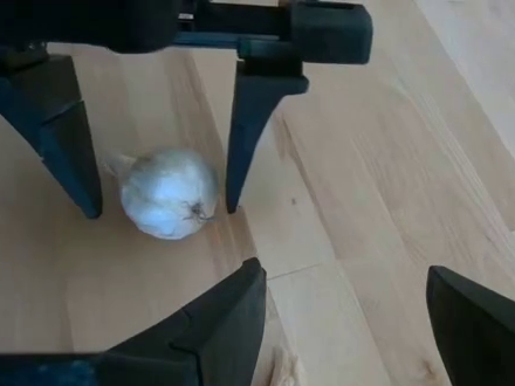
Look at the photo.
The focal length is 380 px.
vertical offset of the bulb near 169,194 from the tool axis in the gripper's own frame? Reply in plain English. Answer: Seen from the wrist camera, the bulb near 169,194 sits off the gripper axis vertically, at 0.2cm up.
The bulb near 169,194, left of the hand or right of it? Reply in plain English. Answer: In this image, the bulb near 169,194 sits on the gripper's left.
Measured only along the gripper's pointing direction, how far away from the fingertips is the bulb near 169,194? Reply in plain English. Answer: The gripper's remaining advance to be level with the bulb near 169,194 is 6.8cm.
